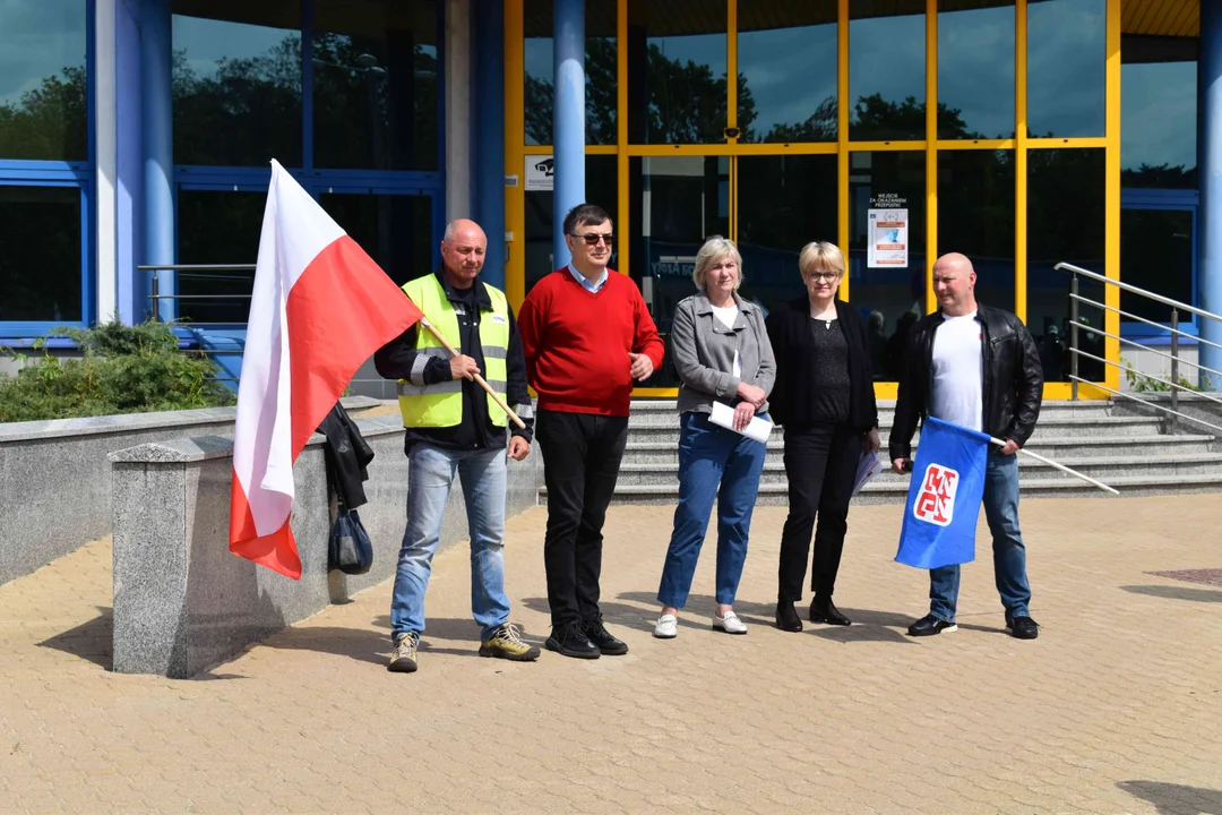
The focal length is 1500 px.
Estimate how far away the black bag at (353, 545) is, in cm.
757.4
